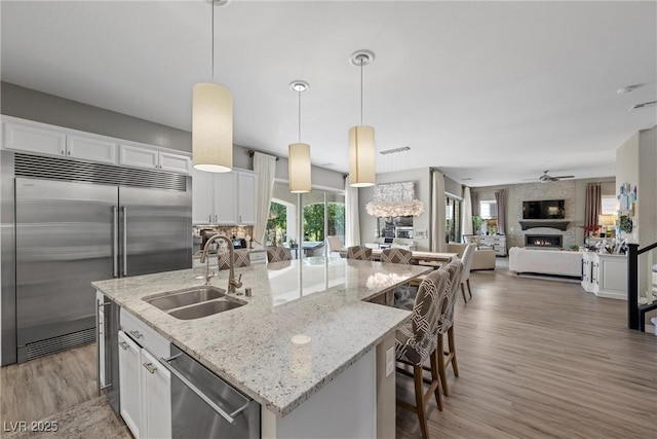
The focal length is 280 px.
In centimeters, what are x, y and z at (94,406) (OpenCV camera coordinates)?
(-162, 129, 193)

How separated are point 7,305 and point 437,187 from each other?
7470 mm

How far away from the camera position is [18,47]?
88.4 inches

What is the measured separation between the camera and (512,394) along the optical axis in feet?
7.22

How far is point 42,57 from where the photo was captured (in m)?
2.36

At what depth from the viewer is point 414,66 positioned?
2498 millimetres

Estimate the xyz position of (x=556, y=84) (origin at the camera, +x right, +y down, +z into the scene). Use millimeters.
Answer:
(2324, -1368, 2838)

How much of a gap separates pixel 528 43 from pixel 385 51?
1098 millimetres

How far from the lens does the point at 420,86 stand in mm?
2885

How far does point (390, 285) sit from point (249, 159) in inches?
156

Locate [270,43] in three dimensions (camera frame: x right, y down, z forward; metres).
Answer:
(-0.45, -1.37, 2.18)

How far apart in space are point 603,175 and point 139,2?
11.8 meters

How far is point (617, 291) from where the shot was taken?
4.82 m

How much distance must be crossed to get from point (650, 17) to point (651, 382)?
2.82 meters

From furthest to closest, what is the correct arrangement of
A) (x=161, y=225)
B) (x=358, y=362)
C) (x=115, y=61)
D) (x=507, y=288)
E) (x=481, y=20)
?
(x=507, y=288), (x=161, y=225), (x=115, y=61), (x=481, y=20), (x=358, y=362)

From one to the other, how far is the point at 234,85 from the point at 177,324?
95.0 inches

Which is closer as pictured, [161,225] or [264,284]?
[264,284]

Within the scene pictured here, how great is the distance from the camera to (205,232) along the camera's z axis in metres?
4.22

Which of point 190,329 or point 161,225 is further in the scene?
point 161,225

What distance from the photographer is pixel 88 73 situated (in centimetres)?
261

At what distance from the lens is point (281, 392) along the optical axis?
2.54ft

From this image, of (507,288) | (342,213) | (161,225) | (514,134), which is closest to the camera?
(161,225)

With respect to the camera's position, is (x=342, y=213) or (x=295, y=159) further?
(x=342, y=213)
